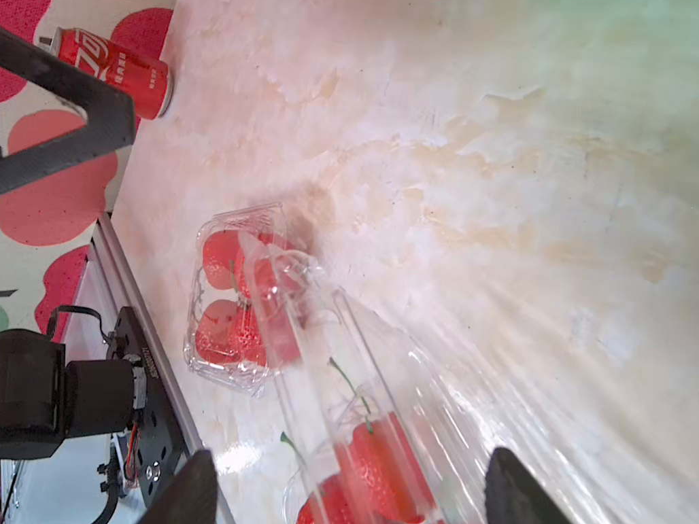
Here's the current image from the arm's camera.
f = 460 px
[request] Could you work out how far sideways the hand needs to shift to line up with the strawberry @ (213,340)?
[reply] Left: 8.5 centimeters.
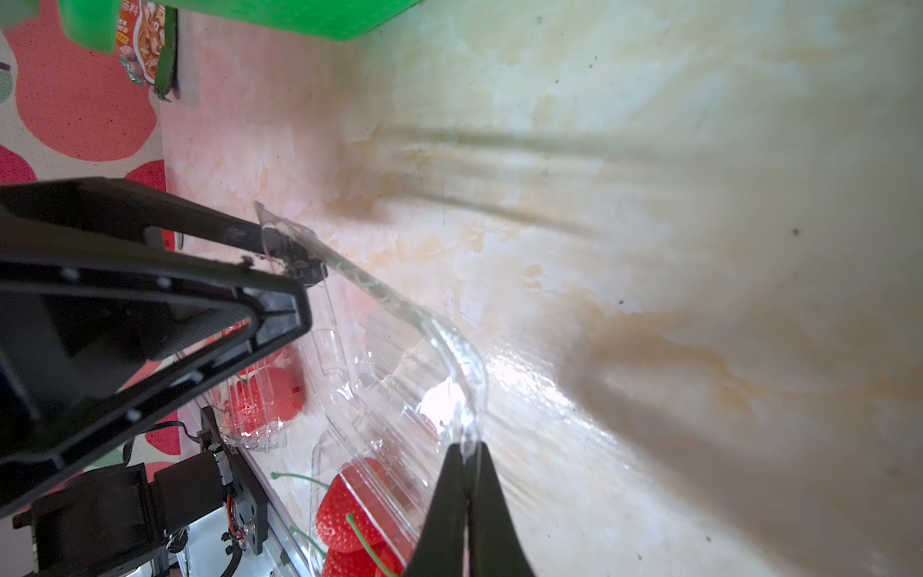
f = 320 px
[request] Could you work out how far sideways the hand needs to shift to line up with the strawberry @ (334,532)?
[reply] Left: 6.4 centimeters.
